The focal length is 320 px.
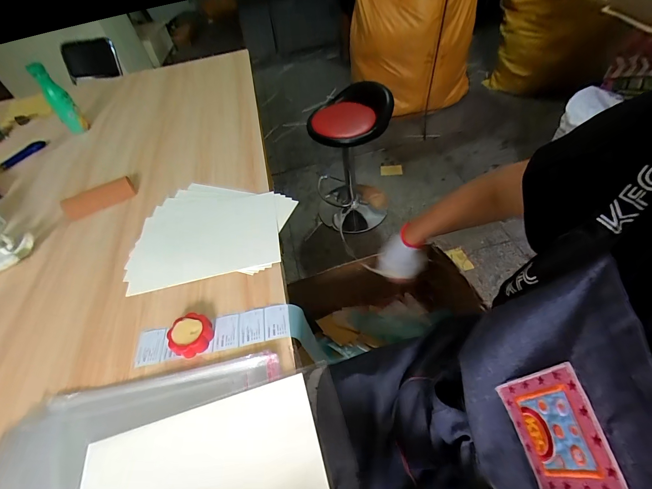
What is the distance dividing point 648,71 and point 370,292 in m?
1.405

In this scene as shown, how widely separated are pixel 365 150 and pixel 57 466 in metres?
2.123

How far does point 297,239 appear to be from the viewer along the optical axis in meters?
1.713

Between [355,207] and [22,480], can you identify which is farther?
[355,207]

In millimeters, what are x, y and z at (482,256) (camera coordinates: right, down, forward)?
(741, 57, 1513)

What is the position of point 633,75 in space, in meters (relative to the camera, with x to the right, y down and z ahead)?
(1.267, -0.698, 1.322)

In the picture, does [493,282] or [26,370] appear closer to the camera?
[26,370]

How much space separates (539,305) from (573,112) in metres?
1.617

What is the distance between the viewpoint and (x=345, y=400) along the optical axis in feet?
1.653

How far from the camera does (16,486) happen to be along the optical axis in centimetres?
40.5

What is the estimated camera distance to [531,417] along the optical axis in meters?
0.261

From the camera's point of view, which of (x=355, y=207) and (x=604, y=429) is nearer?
(x=604, y=429)

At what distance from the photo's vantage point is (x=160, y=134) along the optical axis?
3.487ft

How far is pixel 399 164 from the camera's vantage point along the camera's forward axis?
80.58 inches

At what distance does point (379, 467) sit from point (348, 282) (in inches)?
23.67

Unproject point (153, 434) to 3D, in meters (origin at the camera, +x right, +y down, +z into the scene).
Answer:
(-0.230, 0.253, 0.426)

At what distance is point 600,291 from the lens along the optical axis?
216 mm

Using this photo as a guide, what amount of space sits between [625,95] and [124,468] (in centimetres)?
205.2

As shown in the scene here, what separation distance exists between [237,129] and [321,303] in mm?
626

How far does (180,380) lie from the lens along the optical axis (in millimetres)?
464

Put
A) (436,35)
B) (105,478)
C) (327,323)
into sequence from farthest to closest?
(436,35) > (327,323) > (105,478)

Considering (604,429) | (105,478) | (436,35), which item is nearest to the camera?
(604,429)

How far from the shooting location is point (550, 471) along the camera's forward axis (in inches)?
9.53
